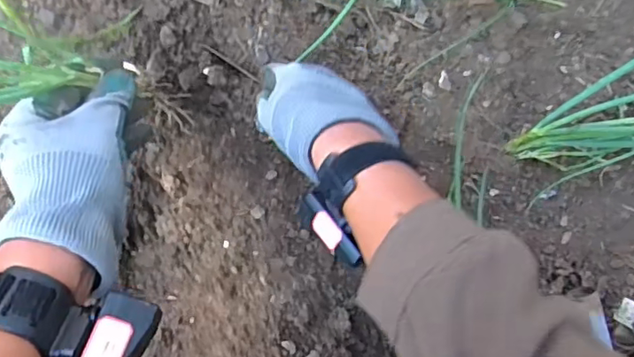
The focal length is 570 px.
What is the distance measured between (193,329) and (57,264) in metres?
0.239

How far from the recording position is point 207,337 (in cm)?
55.2

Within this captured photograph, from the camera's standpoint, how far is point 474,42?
1.955 ft

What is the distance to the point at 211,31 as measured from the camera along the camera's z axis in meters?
0.579

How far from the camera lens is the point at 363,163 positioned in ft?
1.299

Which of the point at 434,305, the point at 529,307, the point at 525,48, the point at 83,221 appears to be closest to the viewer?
the point at 529,307

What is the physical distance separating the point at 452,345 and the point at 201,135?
343mm

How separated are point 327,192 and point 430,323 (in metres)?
0.136

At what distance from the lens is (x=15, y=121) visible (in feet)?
1.262

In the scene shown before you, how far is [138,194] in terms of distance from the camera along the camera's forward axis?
1.857 ft

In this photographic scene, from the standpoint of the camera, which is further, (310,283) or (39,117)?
(310,283)

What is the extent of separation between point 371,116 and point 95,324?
0.232 metres

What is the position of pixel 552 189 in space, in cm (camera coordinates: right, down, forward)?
(24.5, 1.1, 56.5)

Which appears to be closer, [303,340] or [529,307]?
[529,307]

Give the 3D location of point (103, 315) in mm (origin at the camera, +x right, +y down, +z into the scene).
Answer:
(-122, 80, 340)

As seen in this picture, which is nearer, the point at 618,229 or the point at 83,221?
the point at 83,221

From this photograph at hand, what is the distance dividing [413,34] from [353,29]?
0.061m

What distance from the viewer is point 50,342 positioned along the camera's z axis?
32.6 cm

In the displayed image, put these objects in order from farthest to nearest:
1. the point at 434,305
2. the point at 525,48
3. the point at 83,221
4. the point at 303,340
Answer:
the point at 525,48 → the point at 303,340 → the point at 83,221 → the point at 434,305

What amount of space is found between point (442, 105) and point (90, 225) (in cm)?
34.8

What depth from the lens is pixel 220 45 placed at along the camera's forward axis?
582 mm

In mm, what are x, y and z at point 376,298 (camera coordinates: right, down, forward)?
(39, 78, 362)

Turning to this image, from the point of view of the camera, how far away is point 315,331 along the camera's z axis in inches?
20.76
